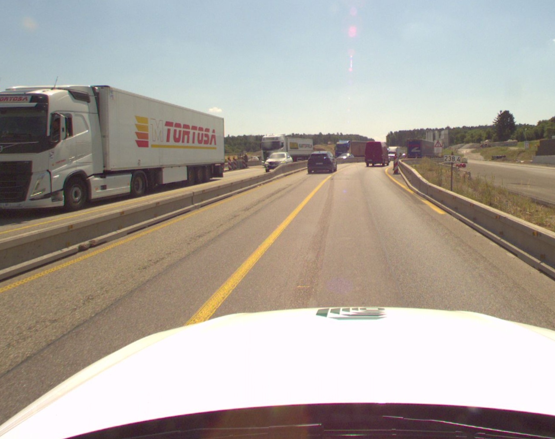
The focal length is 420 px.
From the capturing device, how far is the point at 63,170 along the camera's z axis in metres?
13.4

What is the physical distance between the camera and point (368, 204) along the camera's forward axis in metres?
11.7

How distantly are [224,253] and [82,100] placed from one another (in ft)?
32.7

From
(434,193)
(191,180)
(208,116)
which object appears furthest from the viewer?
(208,116)

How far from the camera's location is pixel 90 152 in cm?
1451

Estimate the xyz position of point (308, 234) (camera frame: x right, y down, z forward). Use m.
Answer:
(0.60, 0.26, 7.83)

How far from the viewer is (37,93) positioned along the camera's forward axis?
13.4 metres

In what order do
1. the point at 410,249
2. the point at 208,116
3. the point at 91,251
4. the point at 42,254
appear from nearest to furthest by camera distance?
the point at 410,249
the point at 42,254
the point at 91,251
the point at 208,116

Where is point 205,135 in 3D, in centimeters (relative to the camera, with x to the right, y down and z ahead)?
(-402, -481, 2473)

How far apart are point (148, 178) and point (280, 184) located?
5.80 metres

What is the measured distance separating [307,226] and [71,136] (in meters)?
8.40

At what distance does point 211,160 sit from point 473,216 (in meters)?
19.7

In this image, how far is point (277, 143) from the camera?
50.1 meters

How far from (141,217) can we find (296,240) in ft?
13.2

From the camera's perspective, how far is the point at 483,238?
22.7ft

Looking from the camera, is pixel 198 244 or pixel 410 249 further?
pixel 198 244

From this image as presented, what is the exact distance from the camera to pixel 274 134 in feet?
165

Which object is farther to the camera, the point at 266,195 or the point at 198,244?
the point at 266,195

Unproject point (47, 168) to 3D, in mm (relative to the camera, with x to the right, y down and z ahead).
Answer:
(-6422, -1516, 13096)

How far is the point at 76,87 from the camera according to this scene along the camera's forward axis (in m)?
14.4

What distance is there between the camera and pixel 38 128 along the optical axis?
15.0 m

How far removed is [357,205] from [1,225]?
29.3 ft

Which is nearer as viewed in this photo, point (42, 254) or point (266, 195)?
point (42, 254)
